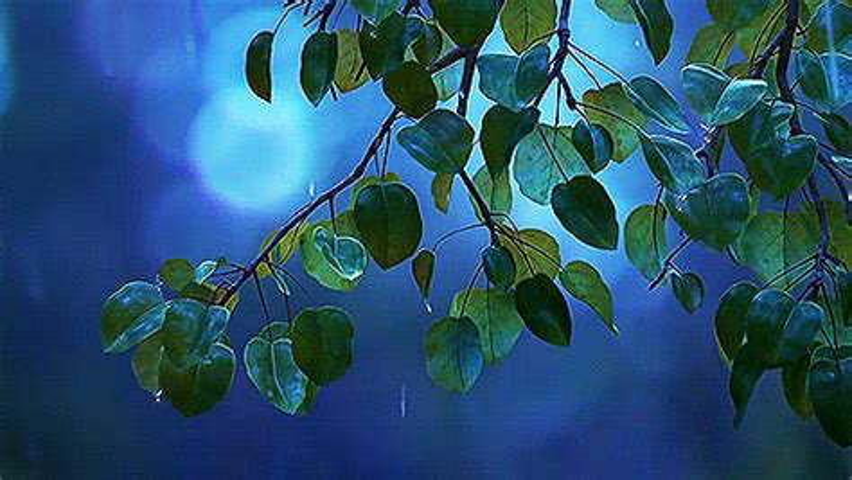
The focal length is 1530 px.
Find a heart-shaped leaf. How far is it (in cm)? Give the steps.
Position in the image: (586, 213)
Edge pixels: (563, 184), (615, 247)
Span in pixels = √((615 - 563)² + (247 - 184)²) = 82 px
True span ≈ 5.8 cm
Distance from the camera = focal length · true span / span in pixels = 1530 · 5.8 / 82 = 108.2 cm
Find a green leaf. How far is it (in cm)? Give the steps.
Position in the image: (389, 222)
Edge pixels: (380, 184), (398, 263)
Span in pixels = √((398 - 380)² + (263 - 184)²) = 81 px
True span ≈ 5.8 cm
Distance from the camera = focal length · true span / span in pixels = 1530 · 5.8 / 81 = 109.6 cm
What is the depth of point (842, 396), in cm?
106.1
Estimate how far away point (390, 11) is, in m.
1.076
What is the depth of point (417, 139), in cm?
107.7
